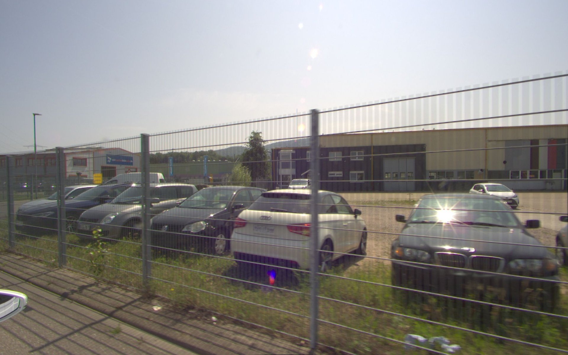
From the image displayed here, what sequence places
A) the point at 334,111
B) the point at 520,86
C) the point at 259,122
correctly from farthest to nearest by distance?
the point at 259,122
the point at 334,111
the point at 520,86

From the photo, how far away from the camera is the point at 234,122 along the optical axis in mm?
3025

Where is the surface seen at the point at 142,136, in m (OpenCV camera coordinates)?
(-1.88, -0.59, 3.84)

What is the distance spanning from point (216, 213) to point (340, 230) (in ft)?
8.45

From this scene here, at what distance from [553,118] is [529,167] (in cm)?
4838

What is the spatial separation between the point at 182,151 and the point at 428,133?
43981mm

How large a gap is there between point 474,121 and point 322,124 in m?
1.16

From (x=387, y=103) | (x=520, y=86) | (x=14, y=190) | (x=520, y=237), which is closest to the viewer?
(x=520, y=86)

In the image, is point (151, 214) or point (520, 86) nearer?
point (520, 86)

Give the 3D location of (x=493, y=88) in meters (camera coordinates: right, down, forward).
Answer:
(1.38, -0.60, 1.92)

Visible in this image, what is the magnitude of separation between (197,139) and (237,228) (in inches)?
76.8

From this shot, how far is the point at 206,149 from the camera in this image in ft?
10.7

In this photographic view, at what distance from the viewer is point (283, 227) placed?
174 inches

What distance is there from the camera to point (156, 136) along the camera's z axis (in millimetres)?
3681

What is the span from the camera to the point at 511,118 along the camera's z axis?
184 cm

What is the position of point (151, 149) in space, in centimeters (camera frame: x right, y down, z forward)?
(-179, -43, 390)

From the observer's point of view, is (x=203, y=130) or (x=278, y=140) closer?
(x=278, y=140)

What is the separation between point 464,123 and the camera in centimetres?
199

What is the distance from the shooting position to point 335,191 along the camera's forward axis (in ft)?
7.98

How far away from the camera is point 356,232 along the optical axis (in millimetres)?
6074

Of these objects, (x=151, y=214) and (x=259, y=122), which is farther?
(x=151, y=214)

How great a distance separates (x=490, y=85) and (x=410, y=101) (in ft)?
1.62

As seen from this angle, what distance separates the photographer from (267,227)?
4.51 m
